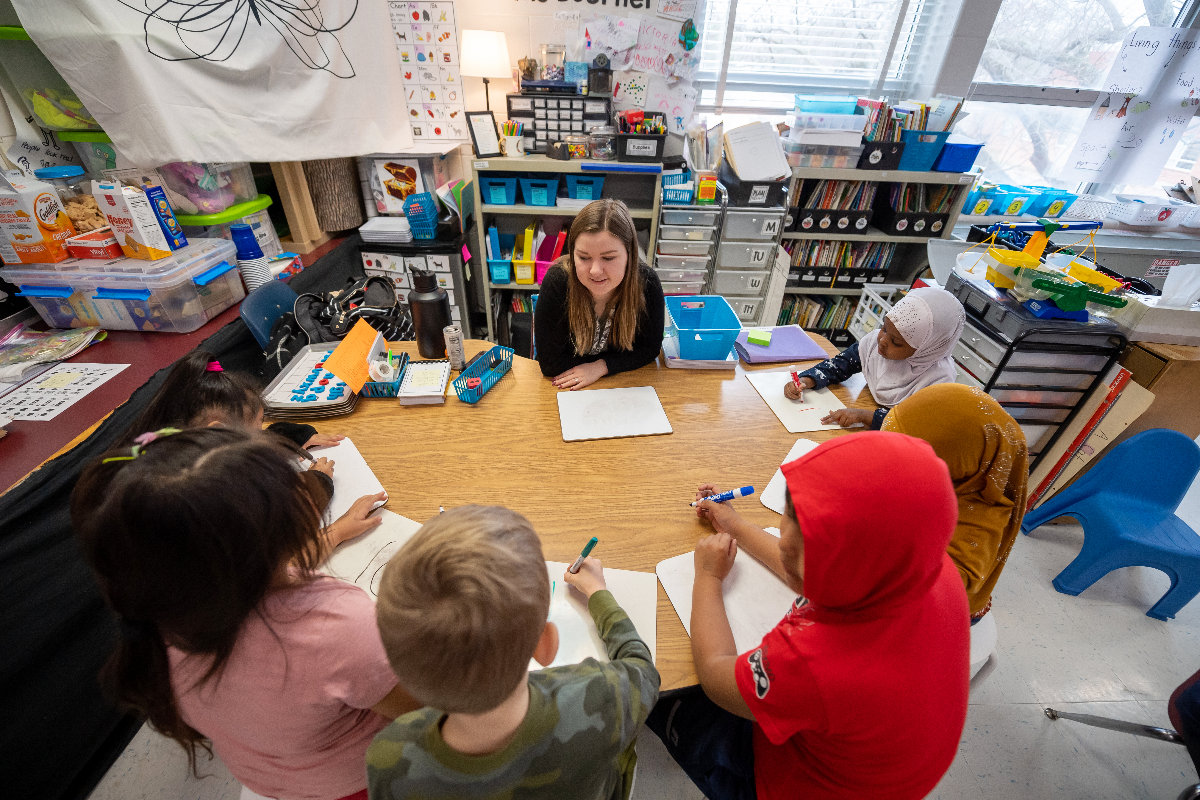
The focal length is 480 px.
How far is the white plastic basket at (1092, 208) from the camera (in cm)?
307.0
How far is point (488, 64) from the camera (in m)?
2.229
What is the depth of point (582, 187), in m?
2.488
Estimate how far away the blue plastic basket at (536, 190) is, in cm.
244.7
